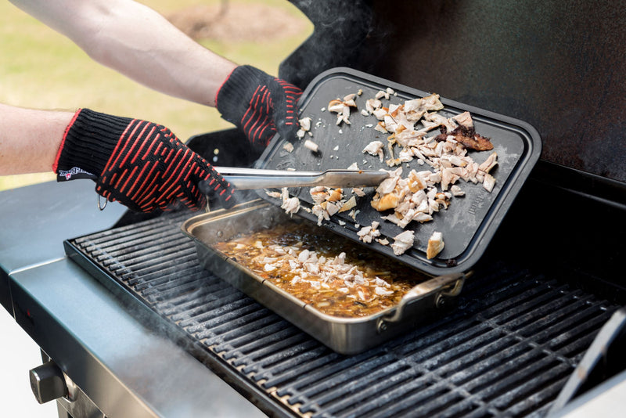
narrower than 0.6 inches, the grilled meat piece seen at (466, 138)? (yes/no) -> no
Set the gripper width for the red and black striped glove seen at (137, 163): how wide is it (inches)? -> 4.8 inches
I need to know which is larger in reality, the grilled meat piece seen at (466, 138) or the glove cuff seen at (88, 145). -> the glove cuff
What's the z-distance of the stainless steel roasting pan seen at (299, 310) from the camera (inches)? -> 39.8 inches
